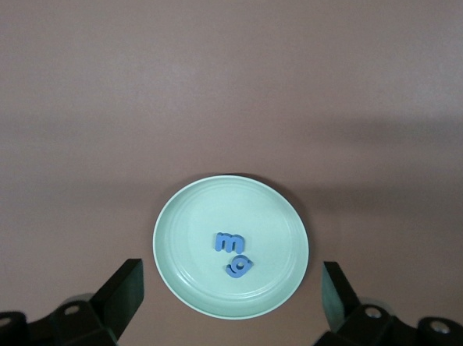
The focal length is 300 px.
Q1. What's the approach distance from the fingertips to the green plate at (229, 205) in meters? Format: JSON
A1. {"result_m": 0.231}

Q2. Gripper aimed at the green plate, within 0.05 m? Format: JSON
A2. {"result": true}

